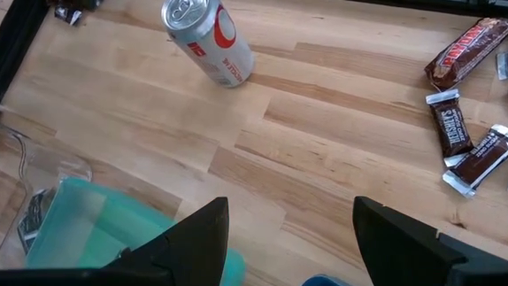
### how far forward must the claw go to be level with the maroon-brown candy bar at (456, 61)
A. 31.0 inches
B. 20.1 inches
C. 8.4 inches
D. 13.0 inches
C.

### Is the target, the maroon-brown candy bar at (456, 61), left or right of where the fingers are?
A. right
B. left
A.

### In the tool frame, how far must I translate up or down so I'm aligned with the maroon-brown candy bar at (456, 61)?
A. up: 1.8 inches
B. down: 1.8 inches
A.

